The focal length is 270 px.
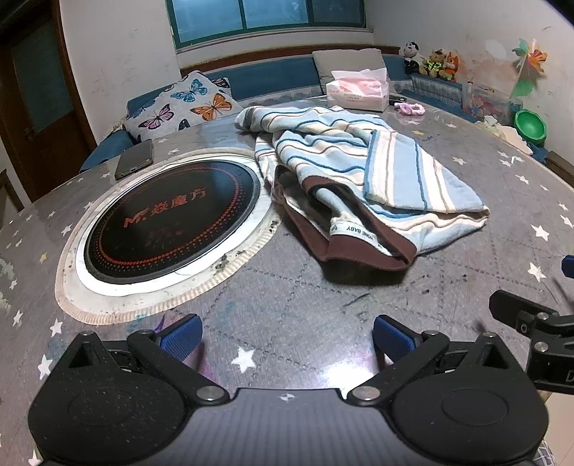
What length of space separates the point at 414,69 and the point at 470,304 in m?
2.481

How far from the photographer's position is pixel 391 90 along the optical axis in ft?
5.574

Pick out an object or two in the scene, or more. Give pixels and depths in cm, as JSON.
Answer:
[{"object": "round black induction cooktop", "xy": [172, 222], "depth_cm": 27.3}, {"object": "grey star-print table", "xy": [287, 315], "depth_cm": 17.1}, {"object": "small striped garment", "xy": [359, 172], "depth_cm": 25.4}, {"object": "phone", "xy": [135, 160], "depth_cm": 42.1}]

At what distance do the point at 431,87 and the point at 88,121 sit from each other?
2696 mm

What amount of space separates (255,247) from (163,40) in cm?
202.5

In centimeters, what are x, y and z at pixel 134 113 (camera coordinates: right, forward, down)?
(-97.3, 130.7, -87.7)

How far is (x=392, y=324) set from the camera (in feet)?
0.397

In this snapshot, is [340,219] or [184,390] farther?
[340,219]

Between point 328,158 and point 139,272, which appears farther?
point 328,158

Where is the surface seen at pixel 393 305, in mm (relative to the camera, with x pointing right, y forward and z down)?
(70, 166, 36)

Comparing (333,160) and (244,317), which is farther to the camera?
(333,160)

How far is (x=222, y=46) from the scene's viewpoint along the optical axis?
5.939ft

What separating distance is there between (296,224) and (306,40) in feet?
8.940

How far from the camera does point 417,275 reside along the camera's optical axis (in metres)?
0.181

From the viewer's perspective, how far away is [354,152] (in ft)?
0.955

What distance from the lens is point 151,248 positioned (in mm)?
245

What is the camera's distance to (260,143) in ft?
1.219

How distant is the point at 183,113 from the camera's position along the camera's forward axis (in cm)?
129.1
